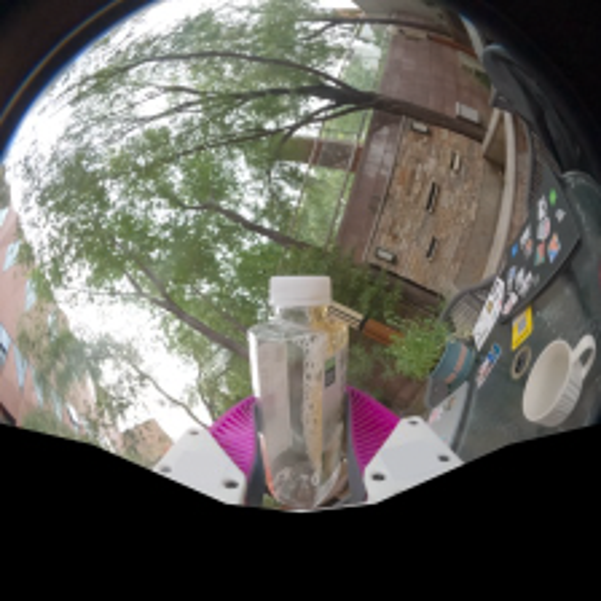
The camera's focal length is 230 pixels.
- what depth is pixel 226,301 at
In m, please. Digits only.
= 3.85
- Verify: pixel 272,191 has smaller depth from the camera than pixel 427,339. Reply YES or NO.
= NO
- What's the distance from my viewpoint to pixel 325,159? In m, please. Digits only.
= 3.38
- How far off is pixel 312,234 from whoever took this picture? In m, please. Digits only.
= 3.72
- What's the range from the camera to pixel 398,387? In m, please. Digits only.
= 2.98
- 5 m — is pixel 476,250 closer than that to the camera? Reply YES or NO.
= YES
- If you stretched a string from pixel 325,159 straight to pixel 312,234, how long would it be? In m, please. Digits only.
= 1.33
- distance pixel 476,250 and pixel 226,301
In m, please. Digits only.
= 3.99
